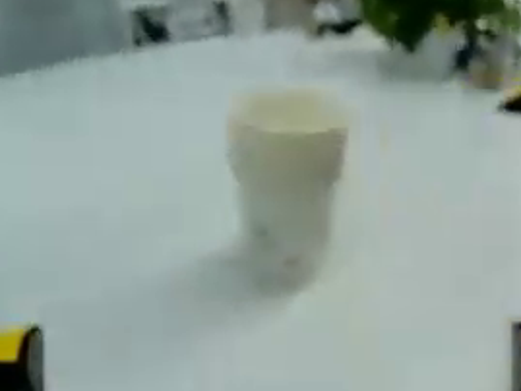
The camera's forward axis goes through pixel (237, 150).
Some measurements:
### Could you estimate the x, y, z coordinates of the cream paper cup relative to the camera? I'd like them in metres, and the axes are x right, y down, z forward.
(0.009, 0.010, 0.224)

